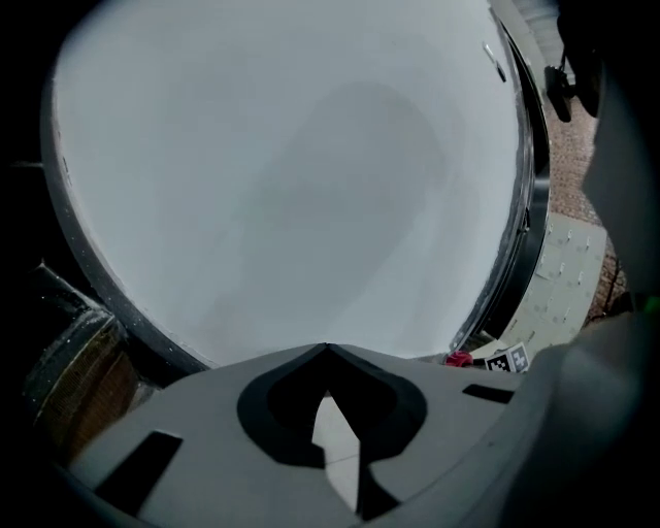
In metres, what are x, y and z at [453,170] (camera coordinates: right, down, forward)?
(0.232, -0.171, 0.227)

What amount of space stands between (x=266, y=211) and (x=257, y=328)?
0.519 feet

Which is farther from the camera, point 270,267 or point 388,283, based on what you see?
point 388,283

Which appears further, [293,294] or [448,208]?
[448,208]

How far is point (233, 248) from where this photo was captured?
0.16 metres

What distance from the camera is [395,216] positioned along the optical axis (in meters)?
0.21

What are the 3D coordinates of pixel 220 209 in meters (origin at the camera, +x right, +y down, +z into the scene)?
(-0.120, -0.055, 0.143)

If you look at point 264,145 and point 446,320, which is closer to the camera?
point 264,145

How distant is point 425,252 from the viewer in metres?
0.26

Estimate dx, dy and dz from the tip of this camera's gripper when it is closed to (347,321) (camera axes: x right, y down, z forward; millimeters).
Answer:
(18, 47, 136)

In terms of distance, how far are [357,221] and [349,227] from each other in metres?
0.01

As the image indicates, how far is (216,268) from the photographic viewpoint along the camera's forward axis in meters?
0.16

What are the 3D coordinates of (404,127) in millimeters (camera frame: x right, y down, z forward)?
(109, -197, 175)

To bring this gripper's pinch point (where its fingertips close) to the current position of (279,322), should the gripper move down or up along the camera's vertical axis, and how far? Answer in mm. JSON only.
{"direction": "down", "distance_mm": 34}

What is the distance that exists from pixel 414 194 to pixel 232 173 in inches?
9.66

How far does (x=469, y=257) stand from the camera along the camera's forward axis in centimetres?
33.2

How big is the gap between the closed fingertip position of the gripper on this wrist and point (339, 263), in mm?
111

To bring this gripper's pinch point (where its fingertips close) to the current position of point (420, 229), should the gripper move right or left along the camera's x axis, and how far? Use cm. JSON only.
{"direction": "right", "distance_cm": 14.2}

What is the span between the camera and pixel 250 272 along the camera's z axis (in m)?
0.17

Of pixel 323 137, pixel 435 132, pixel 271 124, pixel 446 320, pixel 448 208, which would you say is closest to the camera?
pixel 271 124

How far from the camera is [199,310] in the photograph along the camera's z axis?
16.4cm

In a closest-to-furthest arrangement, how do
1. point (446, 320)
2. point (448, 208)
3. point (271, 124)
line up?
point (271, 124) < point (448, 208) < point (446, 320)

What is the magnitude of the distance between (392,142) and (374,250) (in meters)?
0.16

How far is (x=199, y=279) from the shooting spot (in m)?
0.15

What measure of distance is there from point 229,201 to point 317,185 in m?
0.10

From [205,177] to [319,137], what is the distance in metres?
0.13

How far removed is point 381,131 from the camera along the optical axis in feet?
0.55
